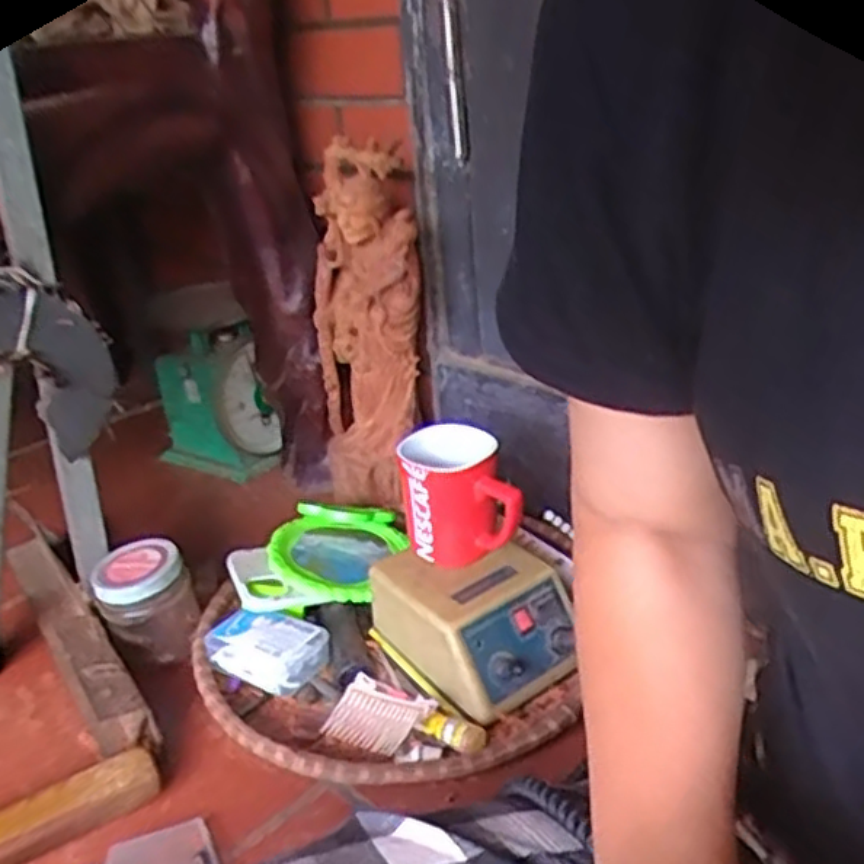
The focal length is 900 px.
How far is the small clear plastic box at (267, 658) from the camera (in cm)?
71.1
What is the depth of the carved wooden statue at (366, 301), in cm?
87.0
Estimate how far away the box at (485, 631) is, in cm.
71.2
